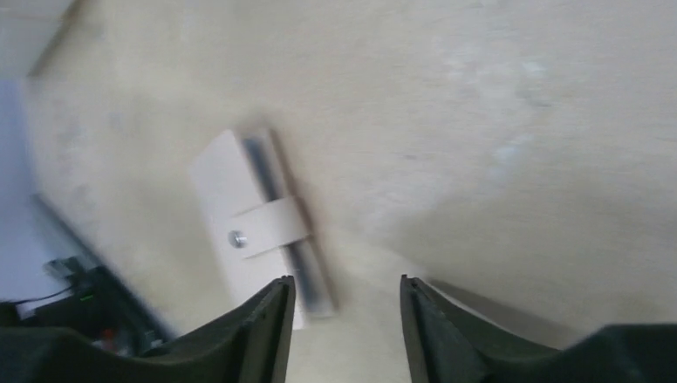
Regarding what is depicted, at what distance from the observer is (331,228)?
0.189m

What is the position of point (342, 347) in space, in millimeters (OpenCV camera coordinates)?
(2, 85, 204)

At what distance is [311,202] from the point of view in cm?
19.5

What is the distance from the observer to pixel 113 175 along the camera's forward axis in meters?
0.377

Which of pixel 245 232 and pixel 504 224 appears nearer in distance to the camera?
pixel 504 224

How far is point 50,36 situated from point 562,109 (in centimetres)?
47.5

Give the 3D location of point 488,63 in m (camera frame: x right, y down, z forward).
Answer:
(0.049, -0.042, 0.124)

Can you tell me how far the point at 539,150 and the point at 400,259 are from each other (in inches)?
2.90

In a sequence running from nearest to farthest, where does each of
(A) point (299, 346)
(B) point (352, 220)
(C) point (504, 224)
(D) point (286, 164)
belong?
(C) point (504, 224), (B) point (352, 220), (D) point (286, 164), (A) point (299, 346)

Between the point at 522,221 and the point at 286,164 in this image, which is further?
the point at 286,164

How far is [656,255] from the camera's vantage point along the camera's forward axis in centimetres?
10.3

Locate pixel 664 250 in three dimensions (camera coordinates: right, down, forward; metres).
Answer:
(0.092, 0.017, 0.102)

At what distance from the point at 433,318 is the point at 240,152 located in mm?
132

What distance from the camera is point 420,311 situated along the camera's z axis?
122mm

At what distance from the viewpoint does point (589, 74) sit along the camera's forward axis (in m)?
0.106

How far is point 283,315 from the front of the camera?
0.453 feet

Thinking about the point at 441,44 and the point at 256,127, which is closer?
the point at 441,44

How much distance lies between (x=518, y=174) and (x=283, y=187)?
118 millimetres

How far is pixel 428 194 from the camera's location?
149 mm

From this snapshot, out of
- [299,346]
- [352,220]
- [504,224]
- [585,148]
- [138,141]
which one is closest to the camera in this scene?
[585,148]

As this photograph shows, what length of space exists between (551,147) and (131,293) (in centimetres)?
44.7

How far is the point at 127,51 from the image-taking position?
0.298 metres

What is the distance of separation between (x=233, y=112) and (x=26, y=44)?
333mm
